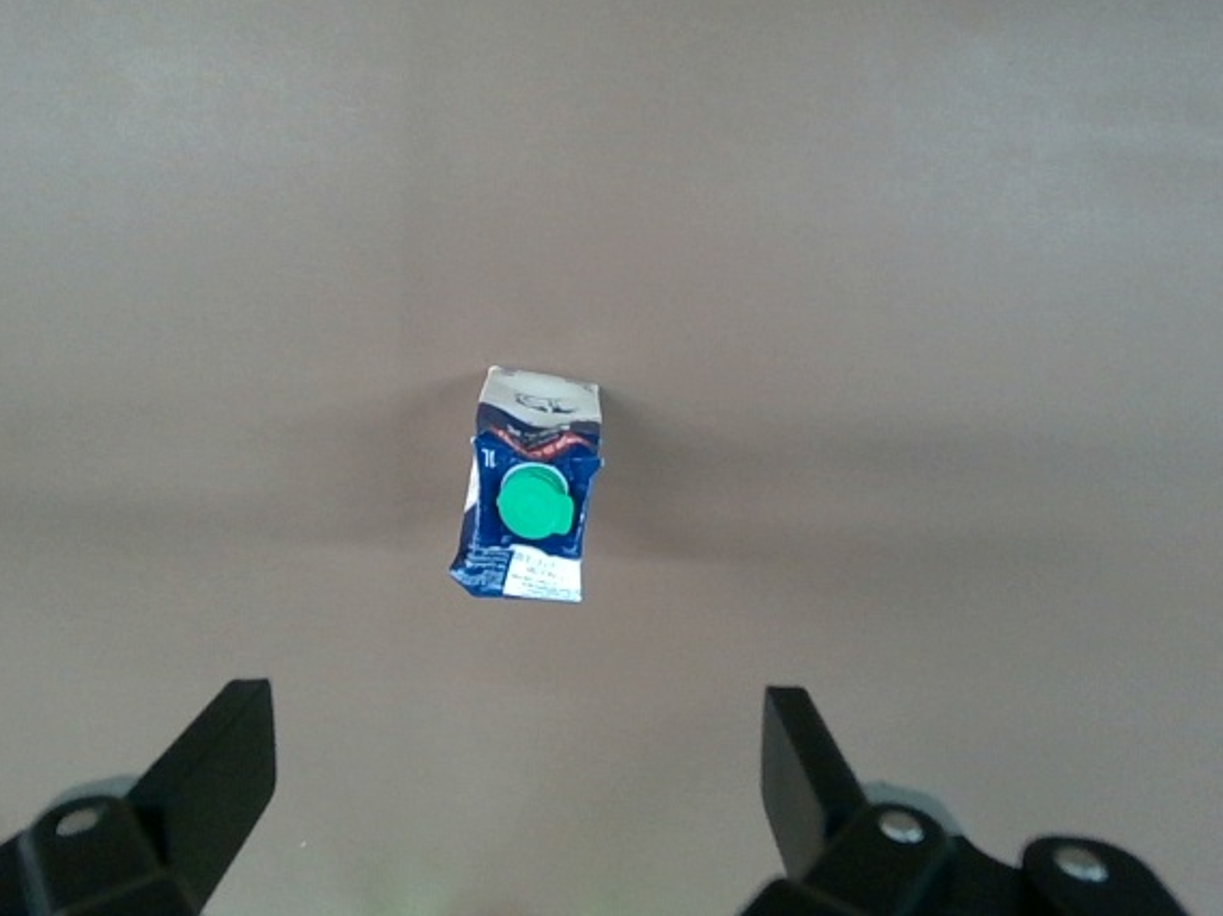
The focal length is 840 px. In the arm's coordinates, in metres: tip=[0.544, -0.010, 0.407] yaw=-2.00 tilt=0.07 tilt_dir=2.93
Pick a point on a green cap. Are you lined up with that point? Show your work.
Green cap: pixel (536, 502)
Where the gripper would land: (549, 399)
Gap right in the picture ≈ -0.004 m
Gap up in the picture ≈ -0.024 m
Picture right, in the arm's axes = (cos(yaw), sin(yaw)) = (cos(-2.00), sin(-2.00)) = (-0.416, -0.909)
Picture up, in the arm's axes = (-sin(yaw), cos(yaw)) = (0.909, -0.416)
Move = gap right × picture right + gap up × picture up = -0.004 × (-0.416, -0.909) + (-0.024) × (0.909, -0.416) = (-0.020, 0.014) m
Goal = tip + move = (0.544, -0.010) + (-0.020, 0.014) = (0.524, 0.004) m
Distance to move = √((-0.020)² + 0.014²) = 0.024 m
Lined up (within 0.02 m)? 0.024 ≥ 0.02, so no
